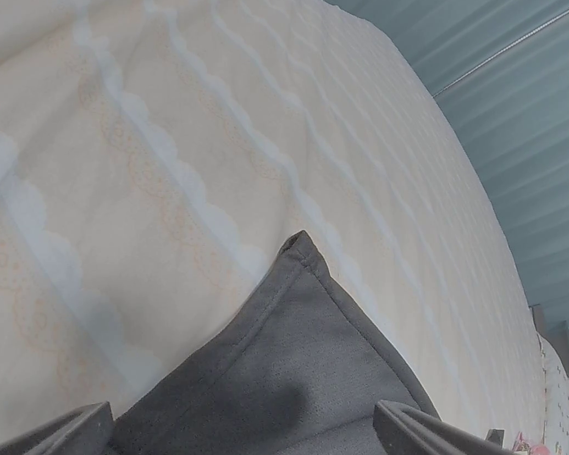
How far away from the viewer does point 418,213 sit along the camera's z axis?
35.4 cm

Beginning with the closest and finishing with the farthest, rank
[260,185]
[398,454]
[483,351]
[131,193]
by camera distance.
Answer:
1. [398,454]
2. [131,193]
3. [260,185]
4. [483,351]

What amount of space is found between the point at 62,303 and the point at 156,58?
0.173 m

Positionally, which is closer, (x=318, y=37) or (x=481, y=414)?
(x=481, y=414)

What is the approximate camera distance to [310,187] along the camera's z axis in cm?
22.0

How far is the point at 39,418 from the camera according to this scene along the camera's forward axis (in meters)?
0.063

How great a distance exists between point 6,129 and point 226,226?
12.1 centimetres

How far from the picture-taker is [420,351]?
0.800 feet

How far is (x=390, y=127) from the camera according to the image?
42.7cm

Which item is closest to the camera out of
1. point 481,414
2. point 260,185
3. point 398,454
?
point 398,454

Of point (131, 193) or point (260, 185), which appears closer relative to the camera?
point (131, 193)

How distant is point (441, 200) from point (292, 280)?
40.7cm

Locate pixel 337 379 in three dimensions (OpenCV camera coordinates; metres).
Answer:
(0.033, 0.088, 0.154)

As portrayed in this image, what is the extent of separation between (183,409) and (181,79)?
199 mm

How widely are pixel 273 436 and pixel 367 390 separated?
0.081 meters

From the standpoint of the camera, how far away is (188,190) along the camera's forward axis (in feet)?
0.482

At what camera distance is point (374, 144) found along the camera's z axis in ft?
1.140

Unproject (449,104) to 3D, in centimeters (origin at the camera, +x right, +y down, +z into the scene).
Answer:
(78.9, -59.6, 125.2)

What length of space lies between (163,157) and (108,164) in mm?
31

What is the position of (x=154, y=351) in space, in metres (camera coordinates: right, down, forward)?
(-0.053, 0.051, 0.103)

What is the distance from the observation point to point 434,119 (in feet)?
2.659

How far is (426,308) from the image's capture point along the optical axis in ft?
0.920

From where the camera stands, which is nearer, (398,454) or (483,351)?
(398,454)
